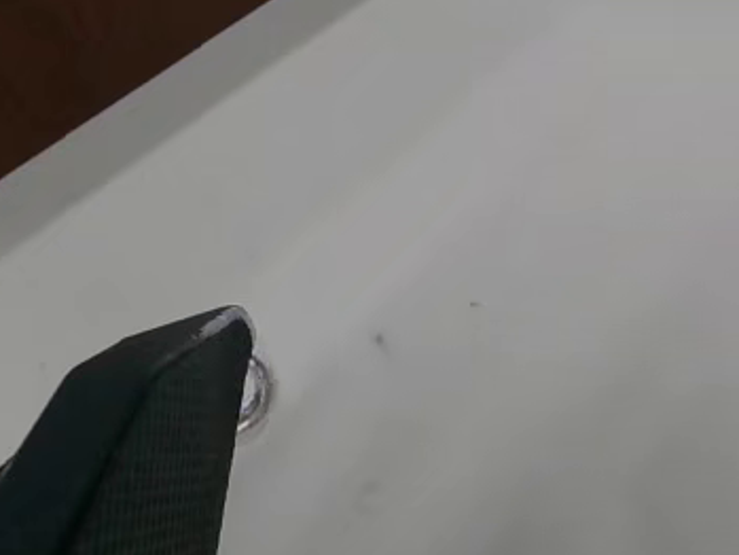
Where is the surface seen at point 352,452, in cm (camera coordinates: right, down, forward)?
(-0.3, 3.4, 16.1)

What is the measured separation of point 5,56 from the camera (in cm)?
19.4

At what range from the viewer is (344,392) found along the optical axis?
16.9cm

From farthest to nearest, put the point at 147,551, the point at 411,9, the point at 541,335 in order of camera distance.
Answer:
the point at 411,9
the point at 541,335
the point at 147,551

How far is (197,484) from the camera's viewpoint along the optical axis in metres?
0.085

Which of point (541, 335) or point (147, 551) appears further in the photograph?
point (541, 335)

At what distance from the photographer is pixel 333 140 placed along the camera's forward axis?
0.687 feet

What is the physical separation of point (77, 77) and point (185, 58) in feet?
0.103

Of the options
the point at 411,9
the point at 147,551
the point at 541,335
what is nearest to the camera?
the point at 147,551

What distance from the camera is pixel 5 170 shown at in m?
0.212

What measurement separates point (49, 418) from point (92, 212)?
0.142 m

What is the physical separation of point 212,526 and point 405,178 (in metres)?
0.123

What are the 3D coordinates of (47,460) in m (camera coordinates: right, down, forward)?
(-0.025, 0.014, 0.067)

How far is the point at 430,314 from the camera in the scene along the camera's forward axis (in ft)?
0.580

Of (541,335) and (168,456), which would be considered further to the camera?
(541,335)

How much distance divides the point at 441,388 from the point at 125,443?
0.103 metres

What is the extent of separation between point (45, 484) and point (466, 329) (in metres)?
0.117

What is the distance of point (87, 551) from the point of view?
0.063m

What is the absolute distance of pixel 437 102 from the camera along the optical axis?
21.3 cm

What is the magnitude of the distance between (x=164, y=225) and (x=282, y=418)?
60 millimetres

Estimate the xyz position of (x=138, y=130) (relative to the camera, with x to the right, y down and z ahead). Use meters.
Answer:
(-0.058, -0.037, 0.218)

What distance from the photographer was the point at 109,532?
66mm
